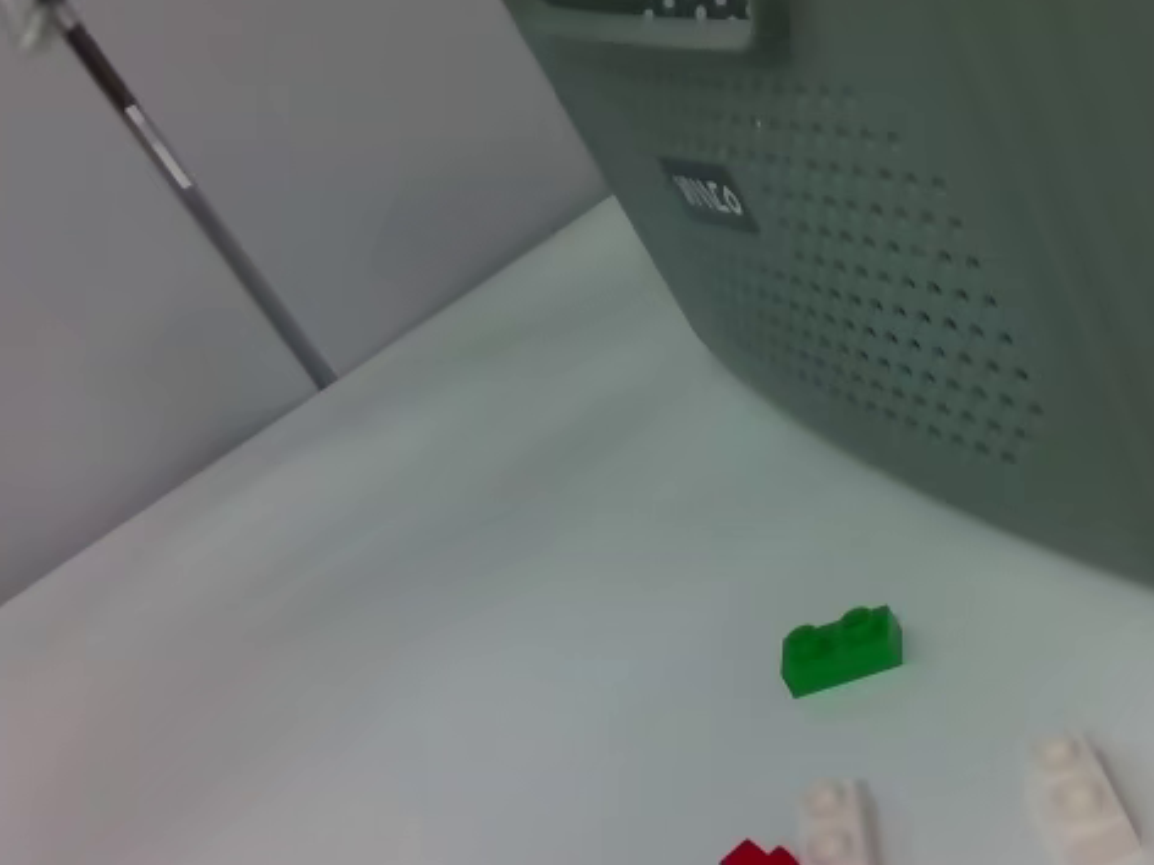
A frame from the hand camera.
| the thin rod at <177, 172>/the green block at <839, 651> closer to camera | The green block |
| the green block at <839, 651> width, estimated | 1.7 cm |
| the storage bin at <1103, 245> depth | 29.3 cm |
| physical length of the green block at <839, 651> | 3.4 cm |
